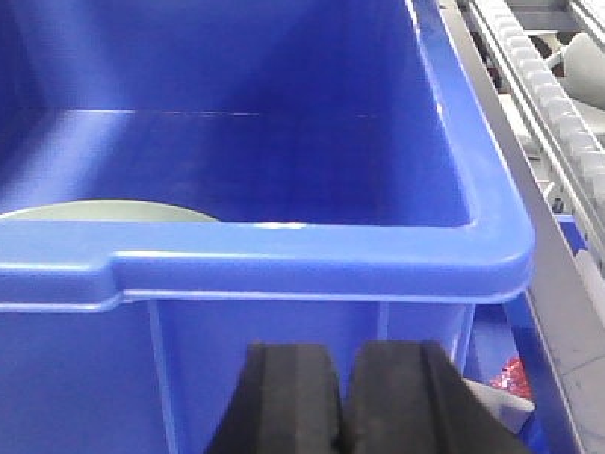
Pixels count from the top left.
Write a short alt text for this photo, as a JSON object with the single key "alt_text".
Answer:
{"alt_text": "A blue plastic bin with a pale rounded object inside, seen from above, with dark gripper fingers at the bottom and a metal rail on the right."}
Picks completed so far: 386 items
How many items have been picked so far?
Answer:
So far, 386 items have been picked.
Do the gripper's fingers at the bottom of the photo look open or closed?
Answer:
The gripper looks closed or very nearly closed, with its dark fingers side by side.
I'd like the distance from the camera to the blue bin at pixel <247, 320>. Measure in centimeters. Number only.
Answer:
22.9
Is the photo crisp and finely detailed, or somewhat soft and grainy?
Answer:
The photo is somewhat soft and grainy.
